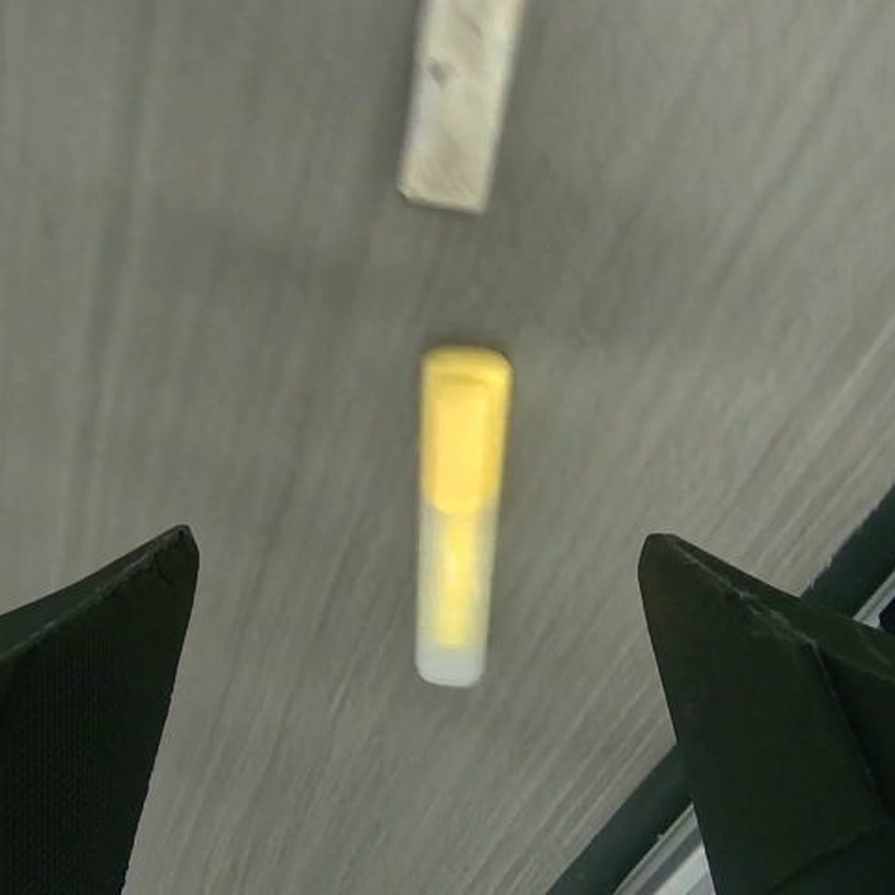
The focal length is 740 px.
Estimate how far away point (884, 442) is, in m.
0.200
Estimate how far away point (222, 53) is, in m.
0.176
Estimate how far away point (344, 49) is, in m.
0.172
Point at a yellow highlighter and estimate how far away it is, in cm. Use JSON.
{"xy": [465, 381], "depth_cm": 19.4}
